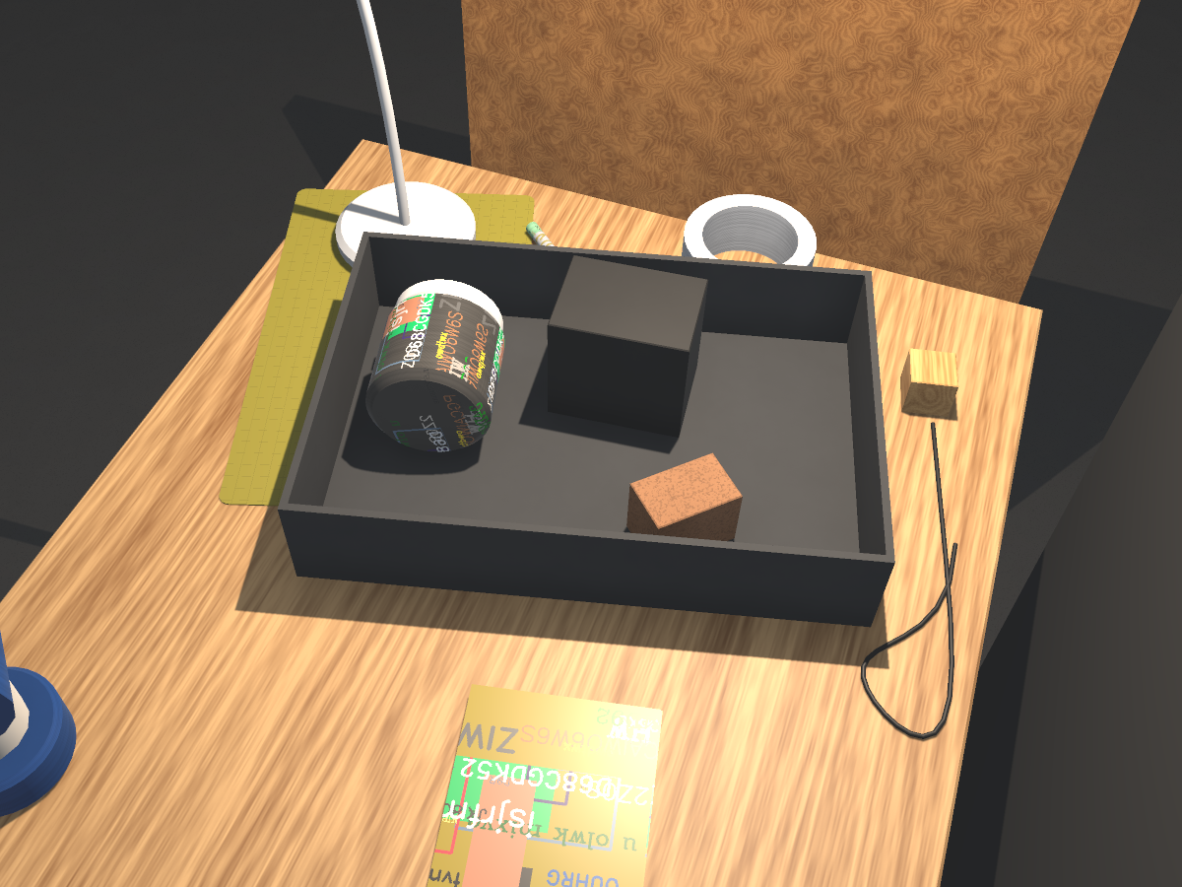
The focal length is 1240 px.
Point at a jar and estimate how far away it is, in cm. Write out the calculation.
Location: (437, 367)
Endpoints: (418, 448), (459, 282)
Size in pixels = √((459 - 418)² + (448 - 282)²) = 171 px
Physical size ≈ 12.1 cm
Depth = focal length · physical size / size in pixels = 1240 · 12.1 / 171 = 87.7 cm
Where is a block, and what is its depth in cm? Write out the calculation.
Location: (929, 382)
Endpoints: (925, 413), (932, 351)
Size in pixels = √((932 - 925)² + (413 - 351)²) = 62 px
Physical size ≈ 4.6 cm
Depth = focal length · physical size / size in pixels = 1240 · 4.6 / 62 = 92.0 cm
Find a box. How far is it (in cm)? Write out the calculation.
Location: (686, 502)
Endpoints: (629, 489), (742, 499)
Size in pixels = √((742 - 629)² + (499 - 489)²) = 113 px
Physical size ≈ 7.4 cm
Depth = focal length · physical size / size in pixels = 1240 · 7.4 / 113 = 81.2 cm
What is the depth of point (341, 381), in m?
0.879
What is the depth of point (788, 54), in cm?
119.6
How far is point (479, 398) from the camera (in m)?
0.839
